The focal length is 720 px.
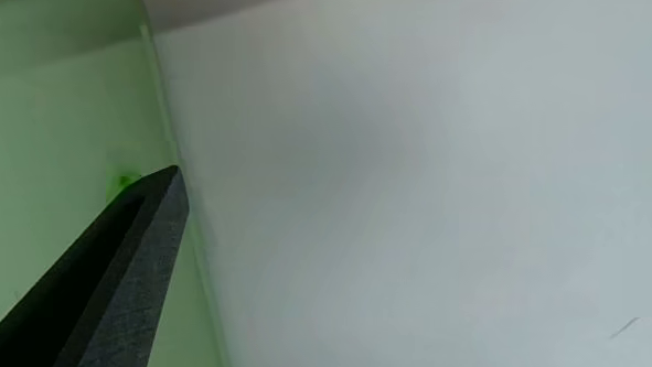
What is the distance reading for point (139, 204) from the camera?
0.111 meters

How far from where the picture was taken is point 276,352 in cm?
36.9

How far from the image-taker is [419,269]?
0.359 meters

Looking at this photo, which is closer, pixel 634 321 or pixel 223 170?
pixel 634 321

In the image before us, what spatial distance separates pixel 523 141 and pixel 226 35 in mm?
163

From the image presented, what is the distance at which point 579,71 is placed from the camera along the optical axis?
1.157 ft

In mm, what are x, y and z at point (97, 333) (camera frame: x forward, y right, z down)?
(85, -26, 18)

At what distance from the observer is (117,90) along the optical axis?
0.393 meters

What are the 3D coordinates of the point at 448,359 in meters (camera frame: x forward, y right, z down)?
(0.353, 0.062, 0.089)

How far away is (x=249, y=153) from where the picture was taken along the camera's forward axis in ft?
1.243

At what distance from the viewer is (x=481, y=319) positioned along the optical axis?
1.154 ft

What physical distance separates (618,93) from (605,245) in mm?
77

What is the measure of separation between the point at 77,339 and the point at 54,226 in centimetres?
33.1

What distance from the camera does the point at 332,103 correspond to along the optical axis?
37.3 centimetres

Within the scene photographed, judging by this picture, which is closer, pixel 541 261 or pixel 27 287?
pixel 541 261

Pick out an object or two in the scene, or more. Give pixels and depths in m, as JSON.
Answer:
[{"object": "table", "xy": [565, 155], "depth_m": 0.351}]

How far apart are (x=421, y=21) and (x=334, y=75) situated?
0.052 m

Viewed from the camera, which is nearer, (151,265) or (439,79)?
(151,265)
